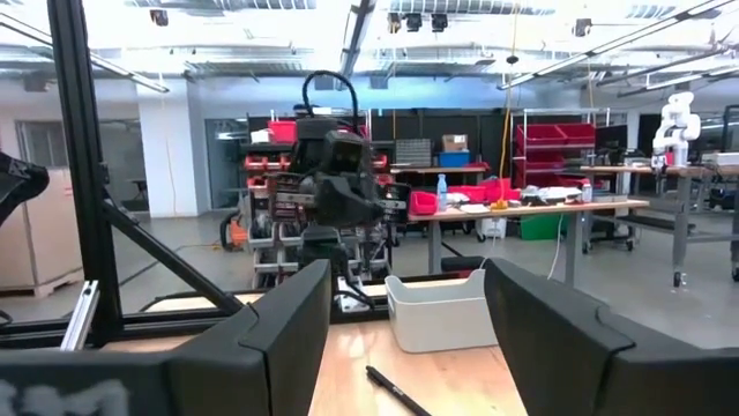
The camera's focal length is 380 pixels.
If I'm looking through this camera, how far away is the spot at pixel (604, 113) in meters? Leave out the unit. Answer: 5.19
Identify whichever of the spot at pixel (283, 206) and the spot at pixel (581, 17) lies farther from the camera. Answer: spot at pixel (581, 17)
Which would the camera see as farther away: the spot at pixel (401, 358) or the spot at pixel (450, 212)? Answer: spot at pixel (450, 212)
2 meters — is the spot at pixel (605, 234) closer than that to the camera? True or false? Answer: False.
depth of the spot at pixel (96, 270)
(Unit: meters) Leave out the unit. Answer: 0.60
How far off is the spot at pixel (283, 206) from the spot at pixel (581, 17) in meters? Leave out the unit. Answer: 5.22
